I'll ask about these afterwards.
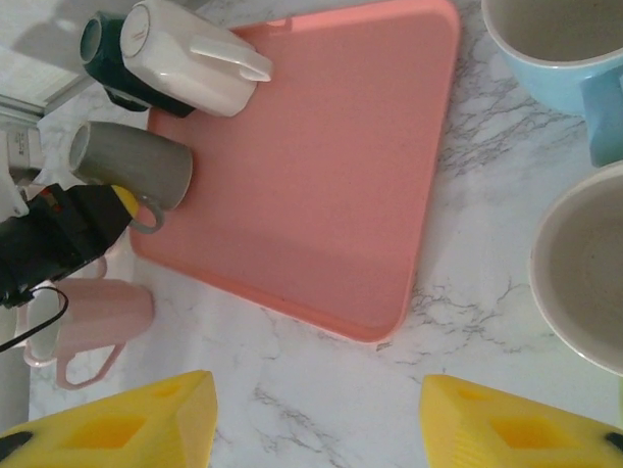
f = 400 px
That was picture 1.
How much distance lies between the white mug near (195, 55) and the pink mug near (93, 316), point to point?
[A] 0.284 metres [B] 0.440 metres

A

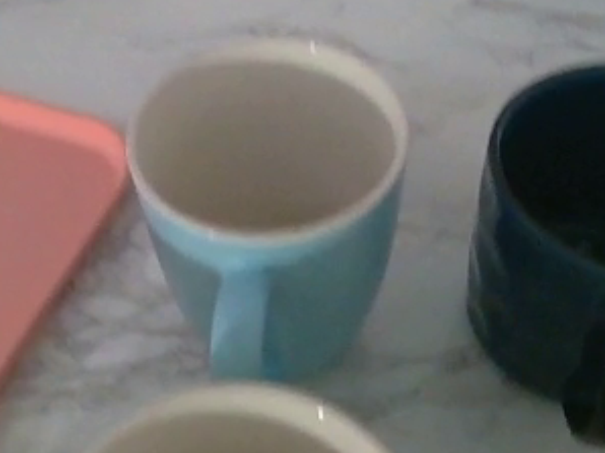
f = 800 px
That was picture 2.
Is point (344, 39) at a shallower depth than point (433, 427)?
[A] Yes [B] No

B

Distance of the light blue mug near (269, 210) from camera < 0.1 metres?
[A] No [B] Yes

A

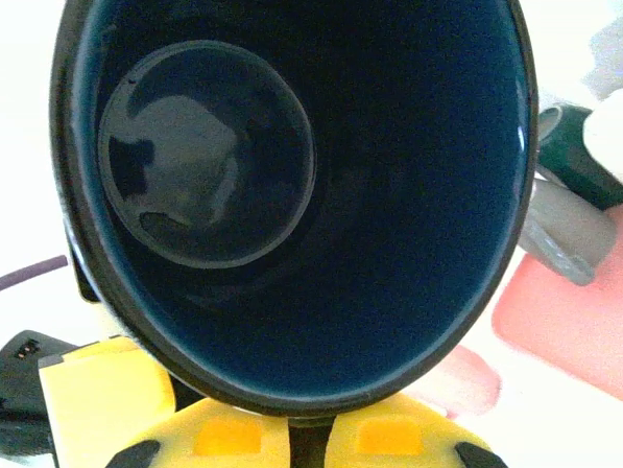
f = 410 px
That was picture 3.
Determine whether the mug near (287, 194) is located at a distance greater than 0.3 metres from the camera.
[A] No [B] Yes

A

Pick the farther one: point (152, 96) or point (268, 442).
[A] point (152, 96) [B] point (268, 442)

A

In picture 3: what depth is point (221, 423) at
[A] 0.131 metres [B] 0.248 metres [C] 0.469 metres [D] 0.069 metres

D

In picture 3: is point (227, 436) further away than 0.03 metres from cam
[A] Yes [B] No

A

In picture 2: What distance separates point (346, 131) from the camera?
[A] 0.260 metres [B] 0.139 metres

A

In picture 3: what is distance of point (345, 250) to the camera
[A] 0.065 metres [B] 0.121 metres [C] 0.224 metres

B

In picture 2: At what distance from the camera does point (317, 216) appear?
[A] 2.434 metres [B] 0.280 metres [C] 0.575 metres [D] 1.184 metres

B

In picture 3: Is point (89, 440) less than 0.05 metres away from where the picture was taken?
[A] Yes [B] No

B

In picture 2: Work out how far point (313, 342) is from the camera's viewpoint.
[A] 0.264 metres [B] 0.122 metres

A

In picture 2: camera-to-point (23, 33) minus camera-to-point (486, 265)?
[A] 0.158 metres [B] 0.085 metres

A

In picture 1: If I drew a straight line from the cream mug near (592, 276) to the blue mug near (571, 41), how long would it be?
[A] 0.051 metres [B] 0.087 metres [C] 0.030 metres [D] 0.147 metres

D

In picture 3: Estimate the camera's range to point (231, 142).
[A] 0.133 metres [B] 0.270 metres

A

